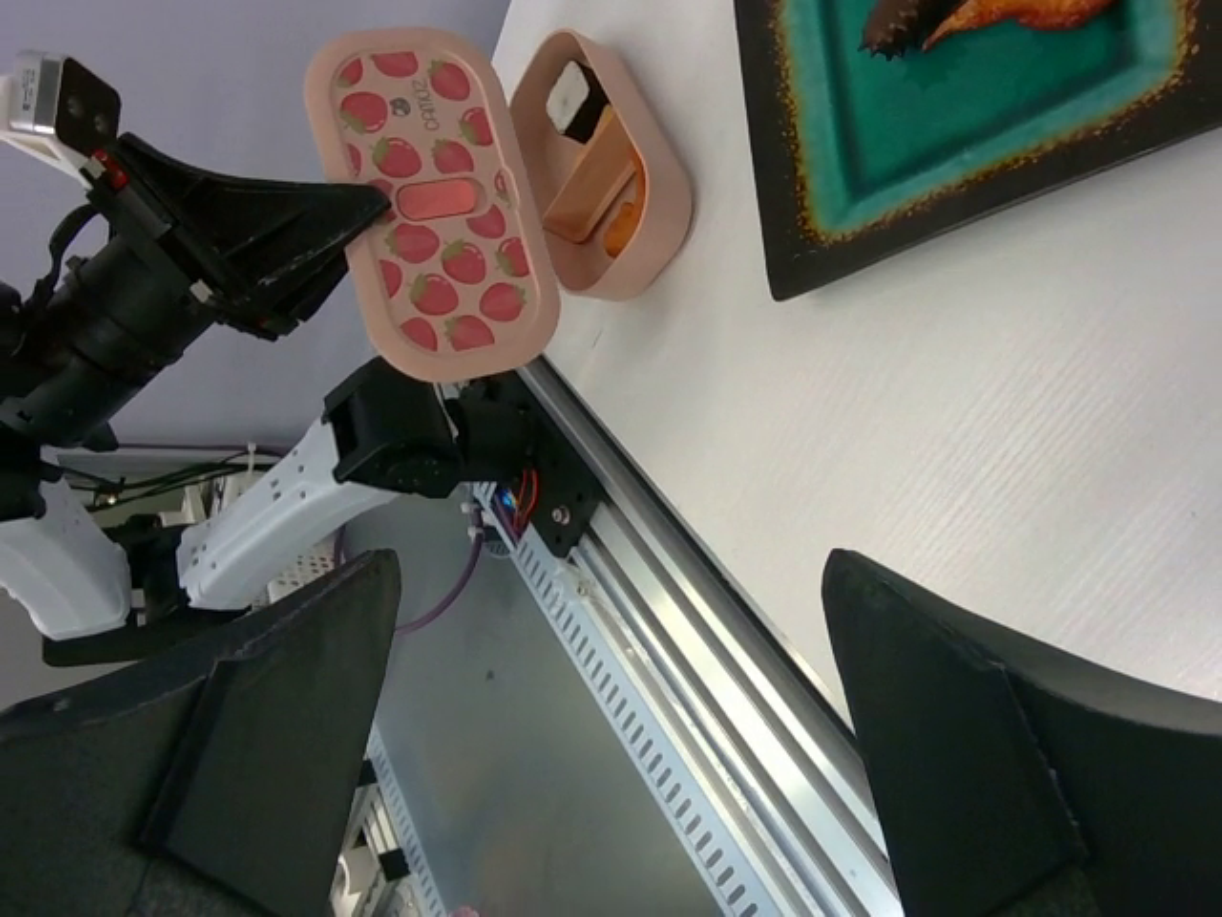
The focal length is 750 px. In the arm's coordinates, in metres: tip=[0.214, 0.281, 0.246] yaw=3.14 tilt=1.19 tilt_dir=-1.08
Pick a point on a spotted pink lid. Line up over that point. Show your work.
Spotted pink lid: pixel (405, 104)
Spot straight below the gripper: (1059, 544)
Offset right in the image: about -0.231 m
Offset up in the image: about 0.226 m
Image right, in the arm's axes = (cos(yaw), sin(yaw)) = (cos(3.14), sin(3.14)) = (-1.000, 0.002)
Image up, in the arm's axes = (-sin(yaw), cos(yaw)) = (-0.002, -1.000)
Move = offset right * image right + offset up * image up = -0.231 * (-1.000, 0.002) + 0.226 * (-0.002, -1.000) = (0.231, -0.226) m
Target = tip + move = (0.214, 0.281) + (0.231, -0.226) = (0.445, 0.055) m
Length of the move = sqrt(0.231^2 + (-0.226)^2) = 0.323 m
Lined up already (within 0.02 m)? 0.323 >= 0.02, so no
